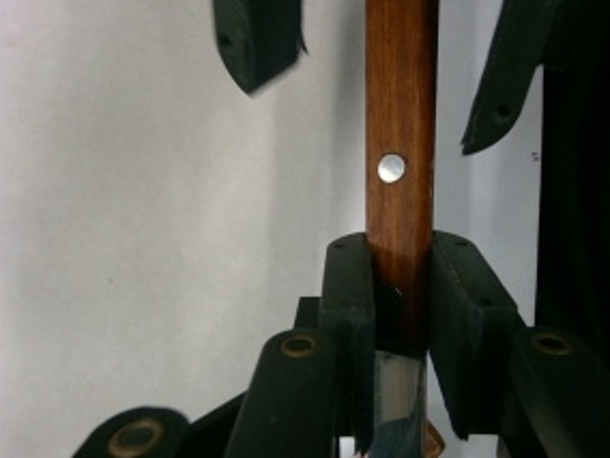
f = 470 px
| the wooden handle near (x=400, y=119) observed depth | 82 millimeters. |
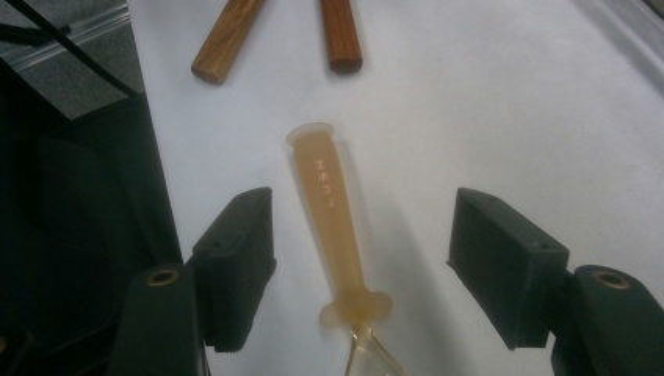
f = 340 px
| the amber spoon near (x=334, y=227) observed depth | 135 millimeters. |
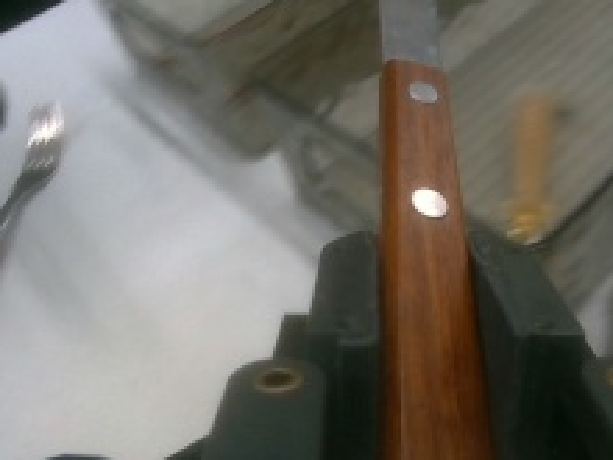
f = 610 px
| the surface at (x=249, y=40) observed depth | 297 millimeters. |
